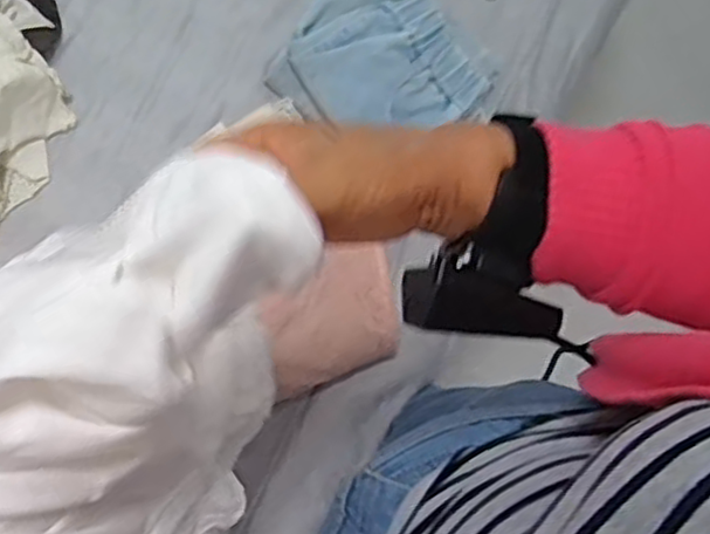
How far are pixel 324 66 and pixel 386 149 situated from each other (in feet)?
1.523

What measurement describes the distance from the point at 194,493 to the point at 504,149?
307 millimetres

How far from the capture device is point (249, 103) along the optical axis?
81.6cm

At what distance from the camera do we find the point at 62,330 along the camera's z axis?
0.960ft

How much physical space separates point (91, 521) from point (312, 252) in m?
0.225

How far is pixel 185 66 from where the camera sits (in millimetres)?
807

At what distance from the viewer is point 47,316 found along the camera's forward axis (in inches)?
11.53

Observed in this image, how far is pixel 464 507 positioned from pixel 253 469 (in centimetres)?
41.4

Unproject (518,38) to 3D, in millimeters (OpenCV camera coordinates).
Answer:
(181, -265, 902)

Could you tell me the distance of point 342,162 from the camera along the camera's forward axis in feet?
1.039

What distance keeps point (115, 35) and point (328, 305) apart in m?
0.383

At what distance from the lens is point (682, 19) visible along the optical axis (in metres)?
1.694

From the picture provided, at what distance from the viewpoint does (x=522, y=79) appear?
915 mm

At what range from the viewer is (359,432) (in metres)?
0.801

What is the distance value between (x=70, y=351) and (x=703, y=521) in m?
0.214

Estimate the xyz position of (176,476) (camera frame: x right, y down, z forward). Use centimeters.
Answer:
(-11.8, 13.3, 49.5)

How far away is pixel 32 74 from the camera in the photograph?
706 mm

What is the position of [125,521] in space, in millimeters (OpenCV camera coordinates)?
(-137, 149, 449)
